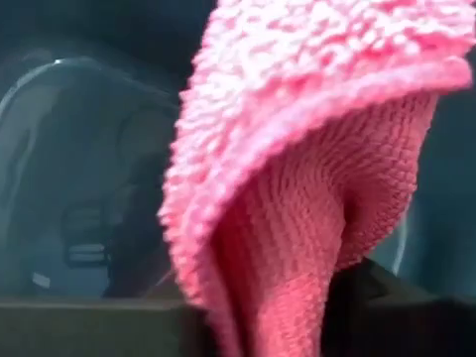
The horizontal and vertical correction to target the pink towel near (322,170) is 0.5 centimetres to the right and 3.6 centimetres up.
